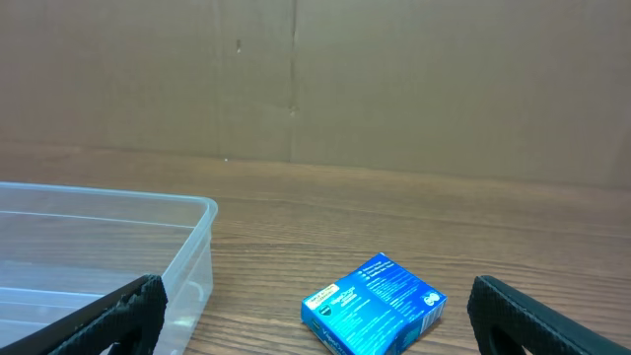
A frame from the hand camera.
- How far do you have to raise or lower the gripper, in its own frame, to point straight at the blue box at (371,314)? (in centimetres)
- 15.2 centimetres down.
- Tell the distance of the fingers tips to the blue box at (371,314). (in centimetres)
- 20.6 centimetres.
